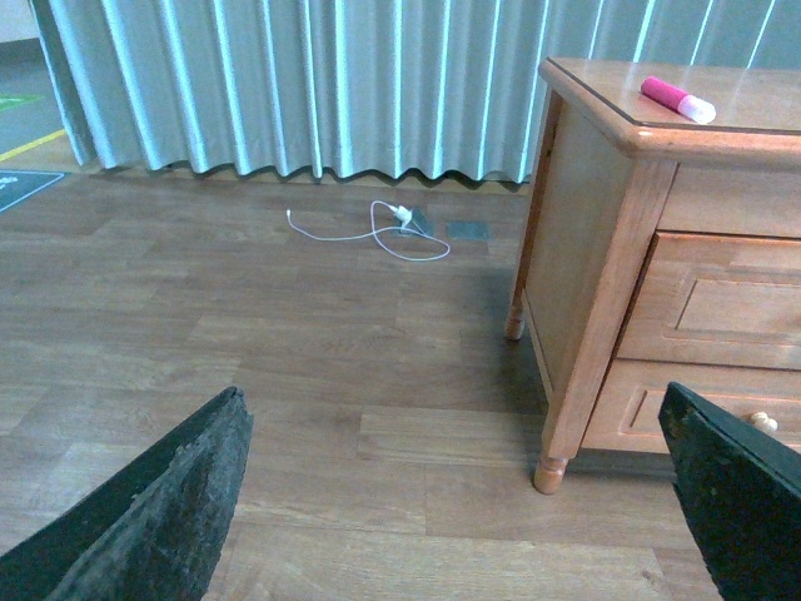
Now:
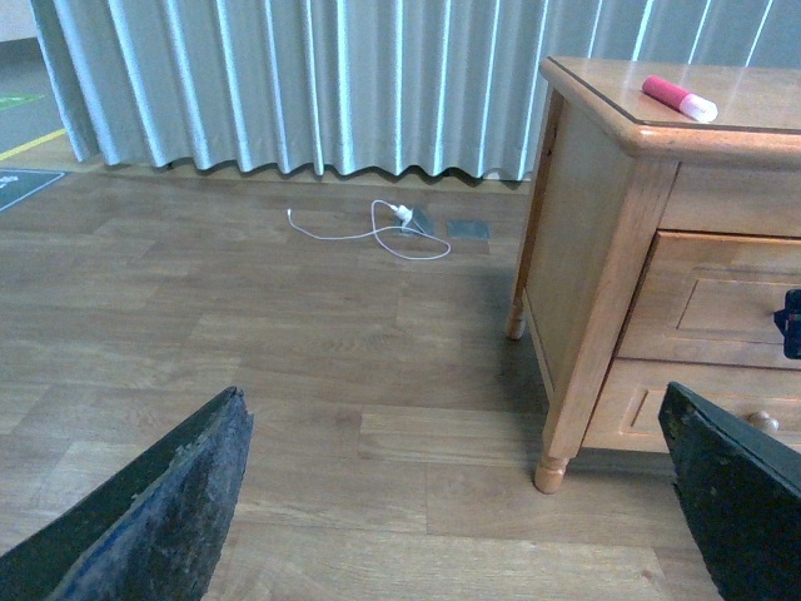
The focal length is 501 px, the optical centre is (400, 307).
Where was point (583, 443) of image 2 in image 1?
[583, 444]
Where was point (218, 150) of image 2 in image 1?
[215, 153]
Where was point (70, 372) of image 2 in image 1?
[69, 373]
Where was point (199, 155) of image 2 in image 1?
[196, 159]
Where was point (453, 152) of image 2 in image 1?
[453, 154]
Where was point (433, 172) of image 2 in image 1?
[432, 175]
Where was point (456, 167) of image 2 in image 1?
[455, 169]
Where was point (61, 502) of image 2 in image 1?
[61, 503]
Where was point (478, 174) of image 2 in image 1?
[478, 177]
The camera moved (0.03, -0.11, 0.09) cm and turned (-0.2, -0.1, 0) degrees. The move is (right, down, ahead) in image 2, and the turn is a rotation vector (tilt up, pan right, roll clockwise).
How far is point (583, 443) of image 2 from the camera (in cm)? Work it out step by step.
Same point in image 1: (583, 444)
Lens distortion: small
Corrected for the turn = (583, 444) rotated by (0.2, 0.1, 0) degrees = (584, 442)
Parallax in x = 584 - 583 = 1 px, too small to triangulate
Depth by eye ≈ 62.8 cm
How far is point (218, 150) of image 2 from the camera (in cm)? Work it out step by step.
Same point in image 1: (215, 153)
Lens distortion: small
Corrected for the turn = (215, 153) rotated by (0.2, 0.1, 0) degrees = (216, 151)
Parallax in x = 216 - 218 = -2 px, too small to triangulate
Depth by eye ≈ 162.8 cm
